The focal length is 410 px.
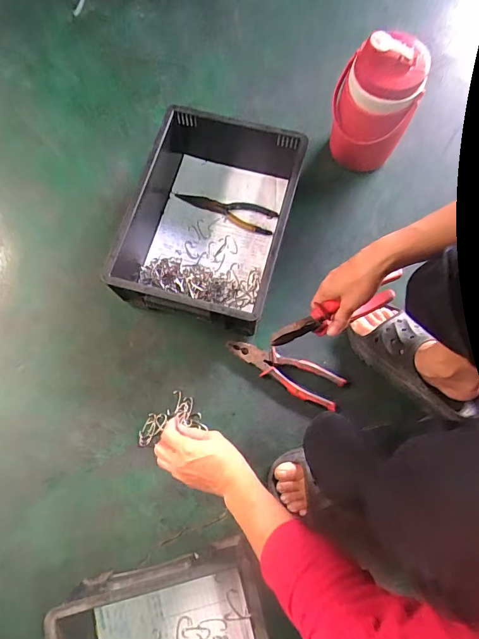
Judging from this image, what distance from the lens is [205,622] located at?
1.898ft

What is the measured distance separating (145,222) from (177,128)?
0.579ft

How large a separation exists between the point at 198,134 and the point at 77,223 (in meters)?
0.28

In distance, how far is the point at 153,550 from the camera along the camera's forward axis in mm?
611

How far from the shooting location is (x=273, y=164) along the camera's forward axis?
2.438ft

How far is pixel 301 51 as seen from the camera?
0.91 m

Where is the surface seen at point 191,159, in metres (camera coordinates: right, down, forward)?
(-0.091, -0.306, 0.779)

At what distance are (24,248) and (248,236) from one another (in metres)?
0.41

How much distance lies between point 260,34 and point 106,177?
0.50 metres

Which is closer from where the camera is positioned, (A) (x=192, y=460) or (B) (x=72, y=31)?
(A) (x=192, y=460)

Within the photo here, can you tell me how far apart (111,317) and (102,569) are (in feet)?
1.26

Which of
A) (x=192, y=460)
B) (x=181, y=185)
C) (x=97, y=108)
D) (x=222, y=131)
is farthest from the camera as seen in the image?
(x=97, y=108)

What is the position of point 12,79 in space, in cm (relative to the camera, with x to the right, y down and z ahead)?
(-46.4, -49.1, 83.6)

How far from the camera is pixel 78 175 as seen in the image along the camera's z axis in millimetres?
764

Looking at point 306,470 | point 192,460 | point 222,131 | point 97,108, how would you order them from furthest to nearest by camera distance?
point 97,108 → point 222,131 → point 306,470 → point 192,460

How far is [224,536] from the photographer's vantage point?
594 mm

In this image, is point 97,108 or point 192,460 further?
point 97,108

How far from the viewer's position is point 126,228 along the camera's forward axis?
0.63m

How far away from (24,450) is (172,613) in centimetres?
32.6

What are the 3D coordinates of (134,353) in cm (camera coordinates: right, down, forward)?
(-17.7, 5.7, 68.8)

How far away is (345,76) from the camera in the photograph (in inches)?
25.67

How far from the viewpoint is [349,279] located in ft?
1.56

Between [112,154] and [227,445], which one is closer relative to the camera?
[227,445]
